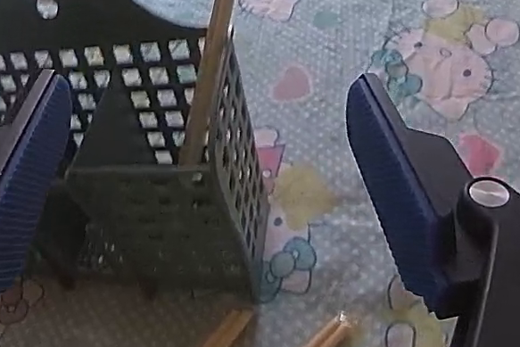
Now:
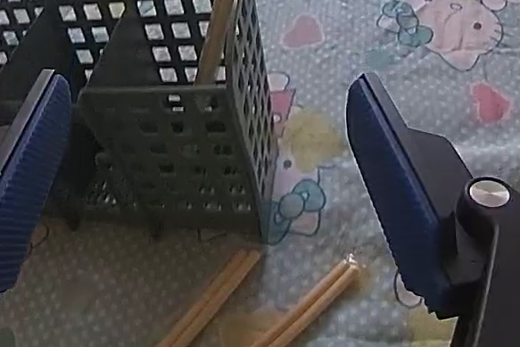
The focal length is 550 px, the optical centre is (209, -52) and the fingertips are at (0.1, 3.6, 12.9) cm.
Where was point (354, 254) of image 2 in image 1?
[345, 311]
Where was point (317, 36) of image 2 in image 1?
[305, 88]
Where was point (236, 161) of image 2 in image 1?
[224, 232]
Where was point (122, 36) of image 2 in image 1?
[109, 103]
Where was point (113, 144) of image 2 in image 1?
[102, 215]
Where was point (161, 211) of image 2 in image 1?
[154, 273]
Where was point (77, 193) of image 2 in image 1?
[69, 257]
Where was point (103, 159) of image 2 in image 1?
[92, 229]
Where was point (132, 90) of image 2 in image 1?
[118, 169]
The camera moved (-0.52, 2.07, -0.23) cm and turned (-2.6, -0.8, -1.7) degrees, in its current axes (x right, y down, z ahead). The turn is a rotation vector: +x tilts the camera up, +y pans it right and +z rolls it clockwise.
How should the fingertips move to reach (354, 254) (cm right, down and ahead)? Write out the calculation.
Match in image 1: (345, 311)
Lens distortion: too large to triangulate
Depth ≈ 22.2 cm
Right of the camera ≈ 6.8 cm
Down from the camera ≈ 14.4 cm
Offset = (right, down, depth) - fingertips = (6.8, 14.4, 22.2) - (0.1, 3.6, 12.9) = (6.7, 10.8, 9.3) cm
Between the fingers? no
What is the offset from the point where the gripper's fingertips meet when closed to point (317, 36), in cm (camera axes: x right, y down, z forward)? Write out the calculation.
Match in image 1: (305, 88)
Lens distortion: too large to triangulate
Depth ≈ 37.0 cm
Right of the camera ≈ 7.4 cm
Down from the camera ≈ 6.1 cm
Offset = (right, down, depth) - fingertips = (7.4, 6.1, 37.0) - (0.1, 3.6, 12.9) = (7.3, 2.5, 24.1) cm
Between the fingers? no
